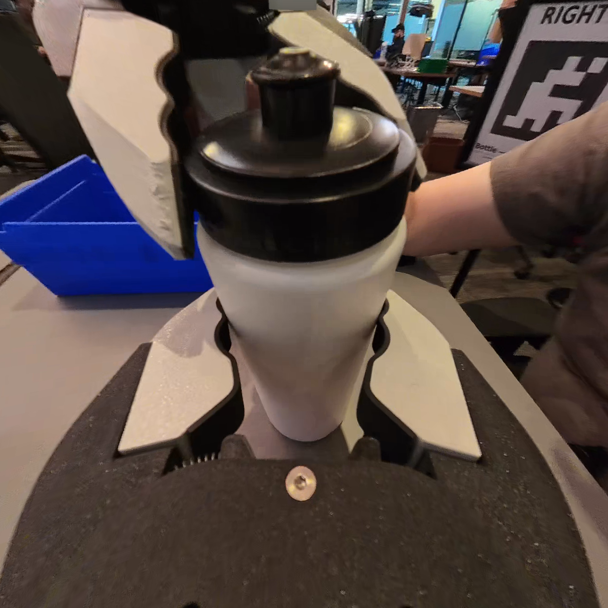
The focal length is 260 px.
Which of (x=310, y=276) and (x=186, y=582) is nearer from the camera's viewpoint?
(x=186, y=582)

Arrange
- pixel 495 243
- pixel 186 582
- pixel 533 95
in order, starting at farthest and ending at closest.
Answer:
pixel 533 95 > pixel 495 243 > pixel 186 582

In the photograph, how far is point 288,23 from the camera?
10.1 centimetres

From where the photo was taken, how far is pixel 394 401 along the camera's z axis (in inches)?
2.76

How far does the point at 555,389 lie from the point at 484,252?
1.778 m

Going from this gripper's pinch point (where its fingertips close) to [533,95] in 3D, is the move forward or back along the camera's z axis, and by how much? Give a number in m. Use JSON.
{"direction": "forward", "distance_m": 0.369}

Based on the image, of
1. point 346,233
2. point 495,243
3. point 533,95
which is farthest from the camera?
point 533,95

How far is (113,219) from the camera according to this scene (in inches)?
16.80

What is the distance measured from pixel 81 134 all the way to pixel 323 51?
1458 mm

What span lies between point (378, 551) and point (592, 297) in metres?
0.373

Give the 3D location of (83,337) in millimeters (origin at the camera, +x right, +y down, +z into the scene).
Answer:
(-235, 35, 272)

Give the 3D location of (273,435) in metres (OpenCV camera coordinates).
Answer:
(-0.025, 0.108, 0.210)

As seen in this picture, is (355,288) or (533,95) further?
(533,95)

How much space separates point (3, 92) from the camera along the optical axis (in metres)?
0.806

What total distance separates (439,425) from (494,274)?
74.41 inches

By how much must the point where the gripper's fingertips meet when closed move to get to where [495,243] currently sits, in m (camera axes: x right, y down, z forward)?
(0.238, -0.068, 0.172)

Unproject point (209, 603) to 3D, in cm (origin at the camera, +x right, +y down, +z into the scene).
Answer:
(-1.3, 4.3, 3.6)

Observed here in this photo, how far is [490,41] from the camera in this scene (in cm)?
420.0

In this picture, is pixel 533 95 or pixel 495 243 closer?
pixel 495 243

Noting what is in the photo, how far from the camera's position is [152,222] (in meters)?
0.063

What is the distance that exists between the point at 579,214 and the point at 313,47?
307mm

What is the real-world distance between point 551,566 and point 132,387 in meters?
0.097

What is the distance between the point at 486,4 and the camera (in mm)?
4528

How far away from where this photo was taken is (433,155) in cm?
270.8

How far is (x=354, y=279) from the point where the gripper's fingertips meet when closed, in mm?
75

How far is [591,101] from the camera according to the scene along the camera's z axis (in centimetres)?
46.2

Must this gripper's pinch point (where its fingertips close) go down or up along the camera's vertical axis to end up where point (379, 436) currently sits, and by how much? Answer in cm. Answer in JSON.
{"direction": "down", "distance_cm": 4.5}
